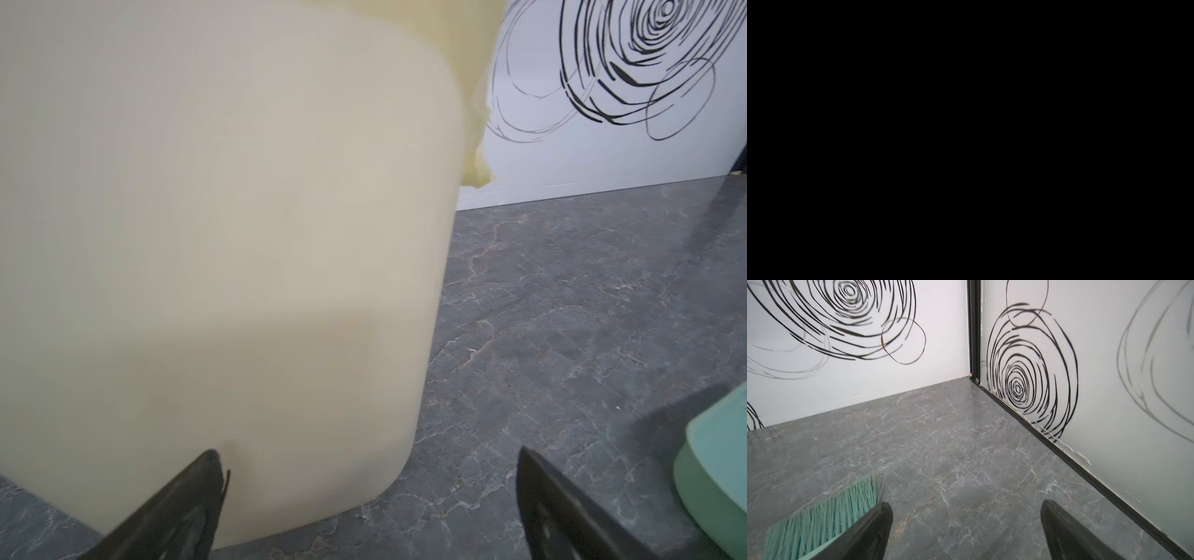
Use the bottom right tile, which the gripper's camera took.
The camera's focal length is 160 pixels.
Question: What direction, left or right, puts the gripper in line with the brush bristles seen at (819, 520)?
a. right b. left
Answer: b.

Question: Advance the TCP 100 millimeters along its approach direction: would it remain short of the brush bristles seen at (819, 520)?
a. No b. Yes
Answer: a.

